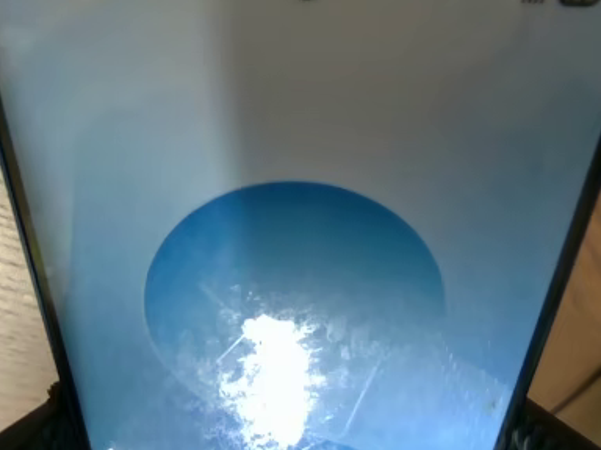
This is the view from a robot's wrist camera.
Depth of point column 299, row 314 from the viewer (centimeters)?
about 7.3 cm
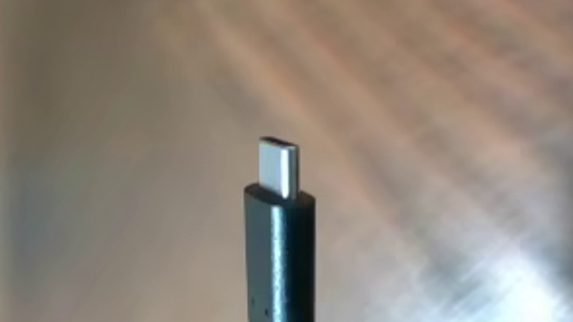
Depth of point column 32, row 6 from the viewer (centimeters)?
about 27.7 cm
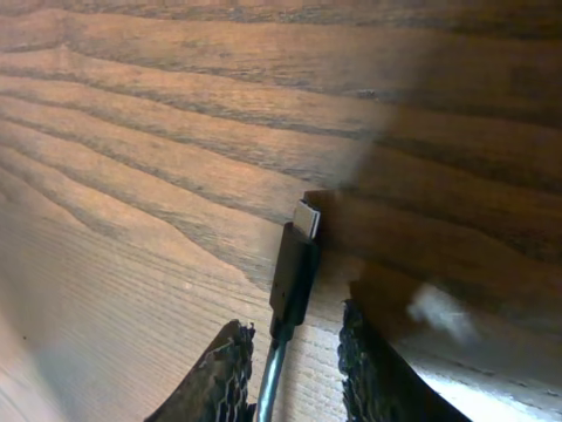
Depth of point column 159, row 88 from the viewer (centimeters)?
about 10.5 cm
